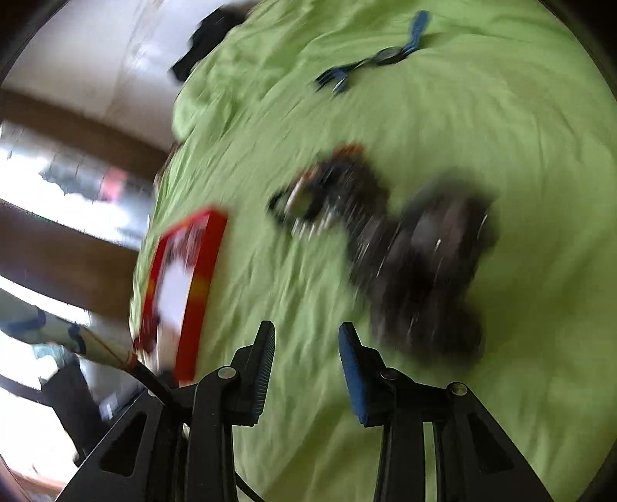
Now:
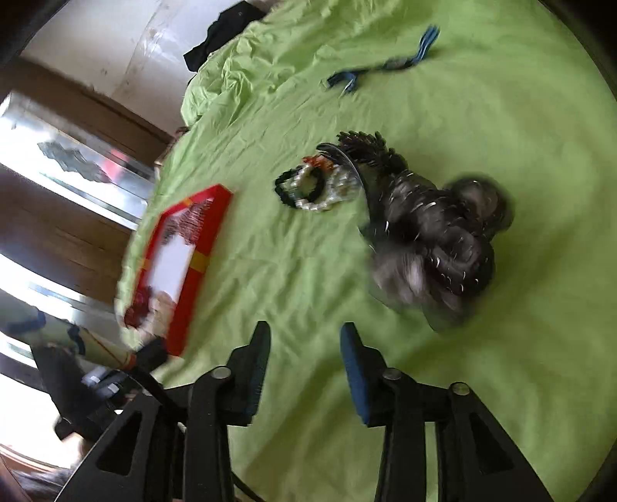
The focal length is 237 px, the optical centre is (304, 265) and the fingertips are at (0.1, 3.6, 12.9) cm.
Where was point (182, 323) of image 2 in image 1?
[191, 353]
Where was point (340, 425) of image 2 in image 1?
[346, 466]
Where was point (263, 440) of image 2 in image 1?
[275, 474]
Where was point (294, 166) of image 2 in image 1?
[288, 179]
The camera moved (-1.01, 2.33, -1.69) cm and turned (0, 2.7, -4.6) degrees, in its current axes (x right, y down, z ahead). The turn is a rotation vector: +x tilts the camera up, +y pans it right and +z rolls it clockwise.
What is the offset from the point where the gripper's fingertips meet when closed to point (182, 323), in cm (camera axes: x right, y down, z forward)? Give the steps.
Same point in image 1: (191, 353)
Lens distortion: too large to triangulate
Depth by eye ≈ 28.3 cm
Right of the camera ≈ -16.4 cm
Down from the camera ≈ 7.7 cm
From the fingertips = (right, down, depth) - fingertips = (-16.4, 7.7, 28.3) - (0.1, 3.6, 12.9) = (-16.5, 4.1, 15.4) cm
Between the fingers? no
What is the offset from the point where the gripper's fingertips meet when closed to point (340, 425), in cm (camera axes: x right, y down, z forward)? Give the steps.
Same point in image 1: (346, 466)
Lens distortion: too large to triangulate
Depth by eye ≈ 13.2 cm
Right of the camera ≈ 2.4 cm
Down from the camera ≈ 10.7 cm
From the fingertips = (right, down, depth) - fingertips = (2.4, 10.7, 13.2) - (0.1, 3.6, 12.9) = (2.3, 7.1, 0.3) cm
Between the fingers? no
